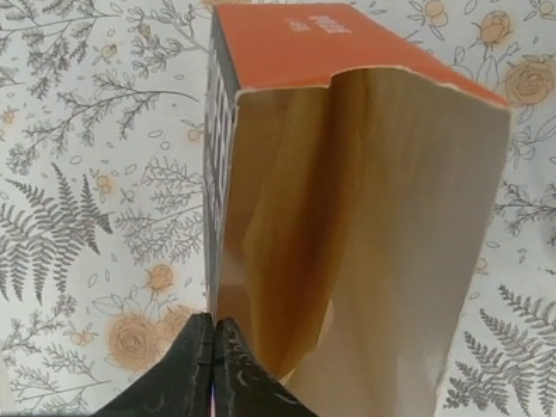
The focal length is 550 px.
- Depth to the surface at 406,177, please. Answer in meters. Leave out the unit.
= 0.140
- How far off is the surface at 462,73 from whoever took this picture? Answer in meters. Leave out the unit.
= 0.364
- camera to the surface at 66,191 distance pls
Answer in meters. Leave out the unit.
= 0.407
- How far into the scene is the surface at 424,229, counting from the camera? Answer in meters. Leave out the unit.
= 0.144
